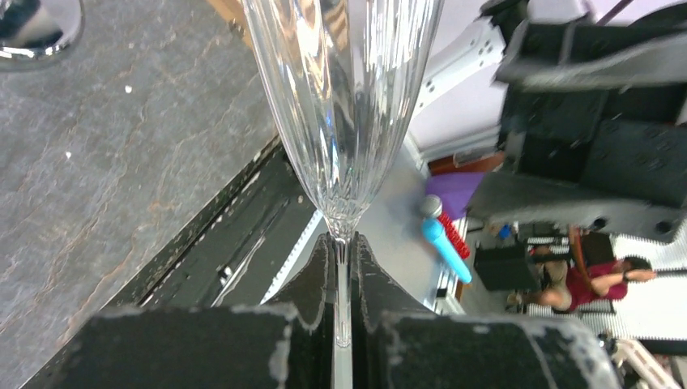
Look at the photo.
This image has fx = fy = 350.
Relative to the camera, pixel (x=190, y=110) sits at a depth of 43.5 cm.
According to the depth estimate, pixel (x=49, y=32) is 32.3 cm from the camera.
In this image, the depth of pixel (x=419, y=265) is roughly 78.8 cm.
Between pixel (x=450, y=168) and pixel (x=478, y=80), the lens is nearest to pixel (x=478, y=80).
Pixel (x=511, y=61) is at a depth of 15.1 cm.
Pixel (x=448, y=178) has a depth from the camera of 88.2 cm.
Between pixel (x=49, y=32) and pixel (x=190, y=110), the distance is 14.6 cm.
